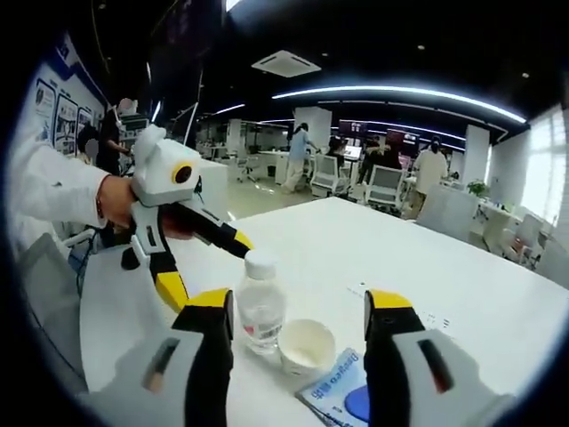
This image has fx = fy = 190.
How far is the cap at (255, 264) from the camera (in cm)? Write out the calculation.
True span ~ 2.8 cm
Endpoints: (245, 264), (275, 264)
Apparent span = 275 - 245 = 30 px
Distance = focal length * true span / apparent span = 190 * 2.8 / 30 = 17.7 cm
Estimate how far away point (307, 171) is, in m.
3.865
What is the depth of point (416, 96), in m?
3.238
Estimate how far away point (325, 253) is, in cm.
50.7
